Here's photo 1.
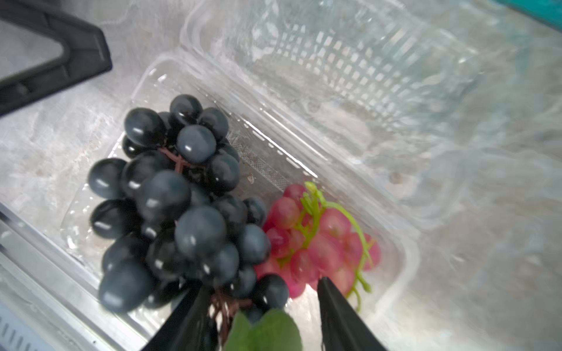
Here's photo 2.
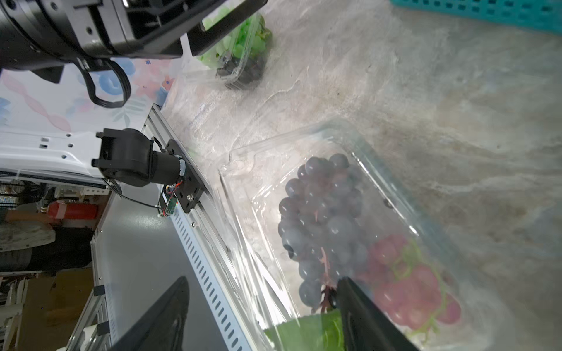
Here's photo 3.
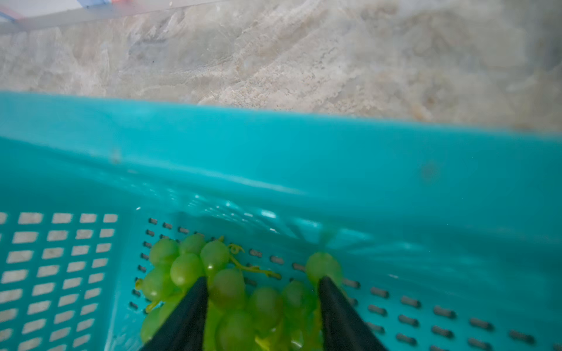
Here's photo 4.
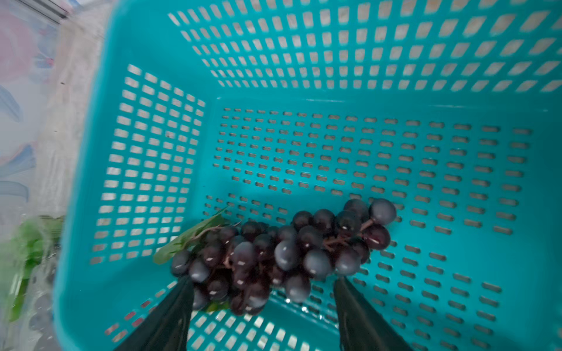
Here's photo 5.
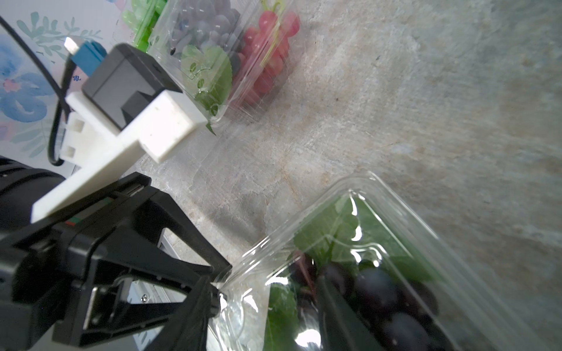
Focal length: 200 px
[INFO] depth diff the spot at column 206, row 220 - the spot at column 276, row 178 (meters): 0.041
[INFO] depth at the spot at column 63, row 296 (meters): 0.100
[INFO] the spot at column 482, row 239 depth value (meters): 0.129
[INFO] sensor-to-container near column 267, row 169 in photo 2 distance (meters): 0.336
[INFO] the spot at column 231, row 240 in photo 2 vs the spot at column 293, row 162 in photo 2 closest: spot at column 293, row 162 in photo 2
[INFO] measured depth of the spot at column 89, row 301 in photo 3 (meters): 0.132
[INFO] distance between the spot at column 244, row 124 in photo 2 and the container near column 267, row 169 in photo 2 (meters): 0.113
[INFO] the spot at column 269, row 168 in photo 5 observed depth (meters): 0.220
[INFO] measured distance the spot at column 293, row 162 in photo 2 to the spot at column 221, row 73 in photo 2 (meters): 0.212
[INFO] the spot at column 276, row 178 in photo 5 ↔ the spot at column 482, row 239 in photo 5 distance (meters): 0.163
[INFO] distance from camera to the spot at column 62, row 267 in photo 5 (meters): 0.098
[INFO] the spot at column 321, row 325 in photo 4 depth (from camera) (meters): 0.171
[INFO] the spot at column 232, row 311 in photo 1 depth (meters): 0.085
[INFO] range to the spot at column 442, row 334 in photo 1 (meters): 0.152
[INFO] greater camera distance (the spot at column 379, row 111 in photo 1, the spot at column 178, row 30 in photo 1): spot at column 178, row 30 in photo 1
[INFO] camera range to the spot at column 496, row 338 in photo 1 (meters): 0.146
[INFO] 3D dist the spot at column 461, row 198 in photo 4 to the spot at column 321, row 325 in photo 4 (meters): 0.145
